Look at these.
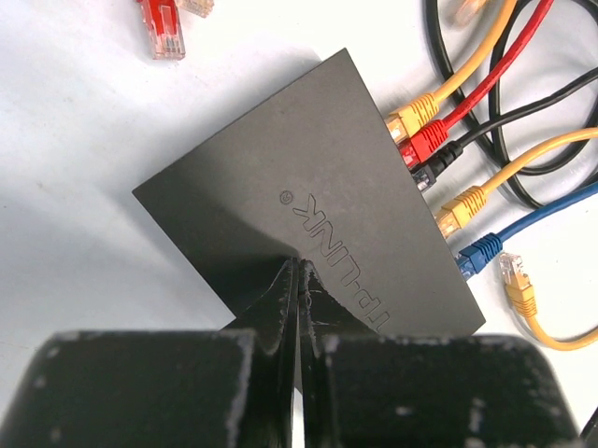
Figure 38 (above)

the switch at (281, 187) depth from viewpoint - 14.1 centimeters
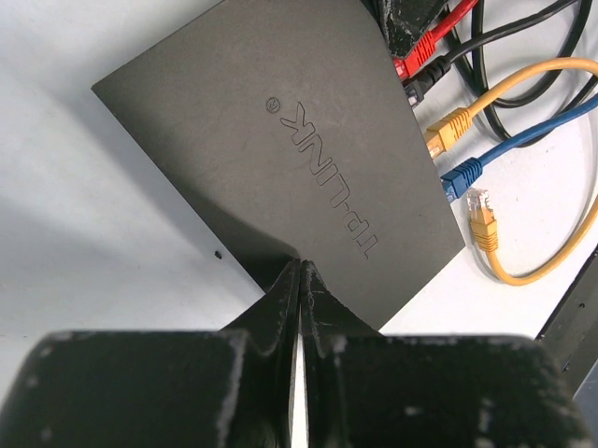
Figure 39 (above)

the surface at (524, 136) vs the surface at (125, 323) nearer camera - the surface at (125, 323)
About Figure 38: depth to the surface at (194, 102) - 14.6 centimeters
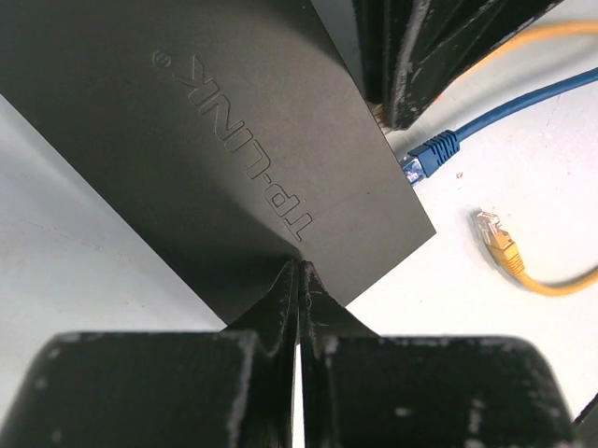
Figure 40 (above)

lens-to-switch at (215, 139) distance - 13.5 centimeters
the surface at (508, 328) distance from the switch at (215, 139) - 23.1 centimeters
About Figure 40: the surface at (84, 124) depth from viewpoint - 12.0 centimeters
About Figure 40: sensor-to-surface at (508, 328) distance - 24.9 centimeters
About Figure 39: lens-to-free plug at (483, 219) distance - 22.3 centimeters
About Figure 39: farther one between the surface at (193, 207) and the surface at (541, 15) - the surface at (541, 15)
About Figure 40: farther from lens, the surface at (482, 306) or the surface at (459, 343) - the surface at (482, 306)
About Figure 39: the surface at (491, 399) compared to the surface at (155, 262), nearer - the surface at (491, 399)
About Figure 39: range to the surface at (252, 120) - 12.6 centimeters
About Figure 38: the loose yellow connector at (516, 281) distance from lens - 21.3 centimeters
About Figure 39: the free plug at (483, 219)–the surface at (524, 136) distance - 5.2 centimeters
